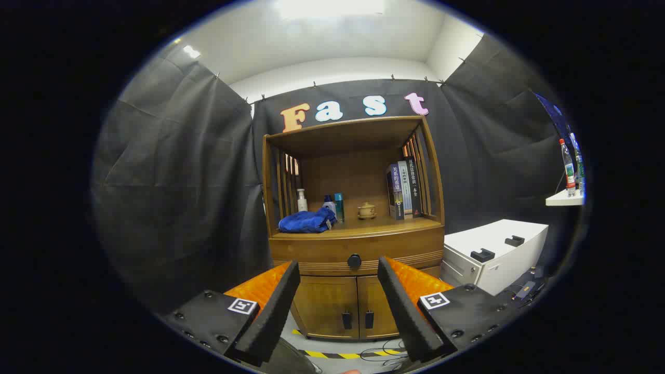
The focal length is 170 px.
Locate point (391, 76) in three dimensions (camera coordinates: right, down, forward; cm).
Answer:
(60.6, -149.2, 136.1)

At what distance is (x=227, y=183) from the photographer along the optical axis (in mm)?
1067

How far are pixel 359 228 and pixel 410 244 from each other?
200mm

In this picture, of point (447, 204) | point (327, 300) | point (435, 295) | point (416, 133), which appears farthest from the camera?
point (447, 204)

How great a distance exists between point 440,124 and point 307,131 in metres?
1.270

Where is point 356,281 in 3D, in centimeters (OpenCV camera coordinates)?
(6.6, 33.8, 50.1)

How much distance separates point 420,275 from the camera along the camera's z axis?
10.2cm

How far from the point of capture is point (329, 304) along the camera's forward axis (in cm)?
51.9

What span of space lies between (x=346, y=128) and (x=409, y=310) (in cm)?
62.1

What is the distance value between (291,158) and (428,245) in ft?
2.504

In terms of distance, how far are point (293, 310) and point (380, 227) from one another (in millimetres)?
565

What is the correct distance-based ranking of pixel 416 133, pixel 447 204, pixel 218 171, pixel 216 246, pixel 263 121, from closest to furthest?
pixel 416 133 < pixel 216 246 < pixel 218 171 < pixel 447 204 < pixel 263 121

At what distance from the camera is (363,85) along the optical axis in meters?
1.377

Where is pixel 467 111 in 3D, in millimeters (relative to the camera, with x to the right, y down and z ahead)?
(1189, -854, 1011)

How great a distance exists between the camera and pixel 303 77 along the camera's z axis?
1593 millimetres

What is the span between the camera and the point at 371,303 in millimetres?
489

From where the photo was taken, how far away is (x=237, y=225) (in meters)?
1.090

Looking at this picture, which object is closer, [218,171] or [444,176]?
[218,171]

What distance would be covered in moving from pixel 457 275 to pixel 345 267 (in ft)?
1.408

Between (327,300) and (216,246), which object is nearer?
(327,300)

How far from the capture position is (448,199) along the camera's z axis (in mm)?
1125

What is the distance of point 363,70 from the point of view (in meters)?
1.457
